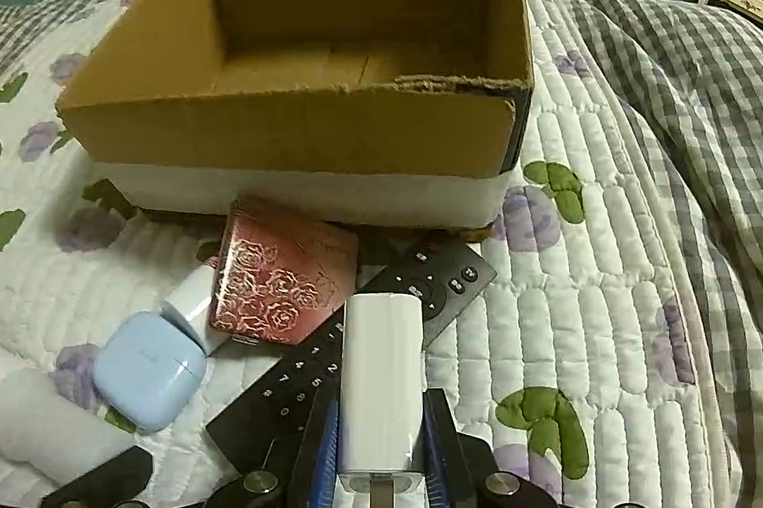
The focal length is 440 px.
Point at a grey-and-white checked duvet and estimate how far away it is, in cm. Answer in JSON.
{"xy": [735, 285], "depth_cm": 16.1}
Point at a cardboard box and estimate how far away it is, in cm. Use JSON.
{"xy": [343, 68], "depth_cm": 28.3}
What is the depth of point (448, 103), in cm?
13.4
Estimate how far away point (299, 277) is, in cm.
19.6
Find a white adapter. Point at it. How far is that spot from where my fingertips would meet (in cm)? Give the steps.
Where the fingertips would meet: at (382, 406), depth ~ 12.9 cm
White adapter: at (382, 384), depth ~ 10.6 cm
Ahead = object depth - fingertip depth = 10.6 - 12.9 = -2.3 cm
Right of the fingertips ~ 0.0 cm
Down from the fingertips ~ -1.2 cm
Distance = sqrt(ahead**2 + right**2 + down**2) = sqrt((-2.3)**2 + 0.0**2 + (-1.2)**2) = 2.6 cm
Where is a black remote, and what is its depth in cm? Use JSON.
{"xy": [445, 273], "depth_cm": 19.8}
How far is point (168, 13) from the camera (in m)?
0.214
